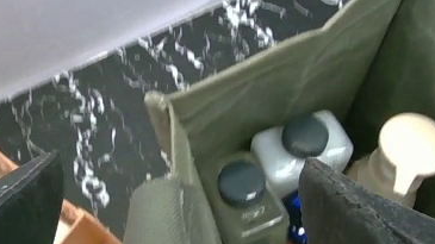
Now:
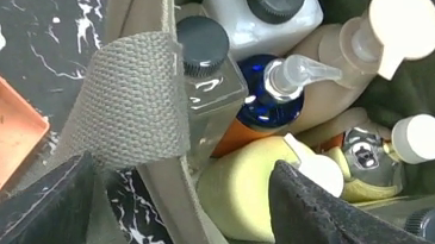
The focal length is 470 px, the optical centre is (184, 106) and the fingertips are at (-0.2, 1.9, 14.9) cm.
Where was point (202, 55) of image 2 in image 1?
[244, 191]
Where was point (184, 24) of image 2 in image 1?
[229, 168]
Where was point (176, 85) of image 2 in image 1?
[183, 210]
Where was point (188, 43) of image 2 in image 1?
[233, 183]
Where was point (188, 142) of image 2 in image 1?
out of view
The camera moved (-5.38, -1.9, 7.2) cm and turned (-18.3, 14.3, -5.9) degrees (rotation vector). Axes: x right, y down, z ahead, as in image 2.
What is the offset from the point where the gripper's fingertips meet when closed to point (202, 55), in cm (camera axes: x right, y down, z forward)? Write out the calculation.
In image 1: (244, 191)
Lens distortion: small
Corrected for the turn = (244, 191) rotated by (18.3, -14.3, 5.9) degrees = (124, 39)
Parallax in x = 124 − 202 = -78 px
Pixels from centre = 124 − 184 = -60 px
Depth = (focal length × move right − pixels from centre × move ahead) / parallax = (470 × (-5.38) − (-60) × 7.2) / (-78) = (-2528.6 − (-432)) / (-78) = -2096.6 / (-78) = 26.9 cm
Right of the camera = (x − centre x) × depth / focal length = (202 − 184) × 26.9 / 470 = 1.0 cm
Down from the camera = (y − centre y) × depth / focal length = (55 − 106) × 26.9 / 470 = -2.9 cm
Offset = (right, down, depth) − fingertips = (1.0, -2.9, 26.9) − (-0.2, 1.9, 14.9) = (1.2, -4.8, 12.0) cm
Would closing now pinch that exact spot? no
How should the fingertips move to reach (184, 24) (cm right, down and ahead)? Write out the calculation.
In image 1: (229, 168)
Lens distortion: small
Corrected for the turn = (229, 168) rotated by (18.3, -14.3, 5.9) degrees = (111, 14)
Parallax in x = 111 − 184 = -73 px
Pixels from centre = 111 − 184 = -73 px
Depth = (focal length × move right − pixels from centre × move ahead) / parallax = (470 × (-5.38) − (-73) × 7.2) / (-73) = (-2528.6 − (-525.6)) / (-73) = -2003 / (-73) = 27.4 cm
Right of the camera = (x − centre x) × depth / focal length = (184 − 184) × 27.4 / 470 = 0.0 cm
Down from the camera = (y − centre y) × depth / focal length = (24 − 106) × 27.4 / 470 = -4.8 cm
Offset = (right, down, depth) − fingertips = (0.0, -4.8, 27.4) − (-0.2, 1.9, 14.9) = (0.2, -6.7, 12.5) cm
Would closing now pinch that exact spot? no
